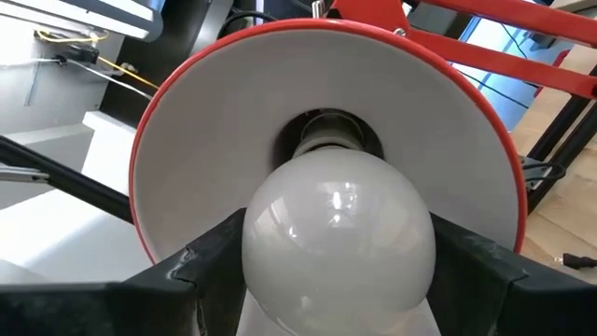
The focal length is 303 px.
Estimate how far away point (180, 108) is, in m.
0.110
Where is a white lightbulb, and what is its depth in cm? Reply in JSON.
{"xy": [340, 237], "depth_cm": 7.4}
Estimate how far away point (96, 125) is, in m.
3.168
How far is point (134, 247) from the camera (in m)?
2.921
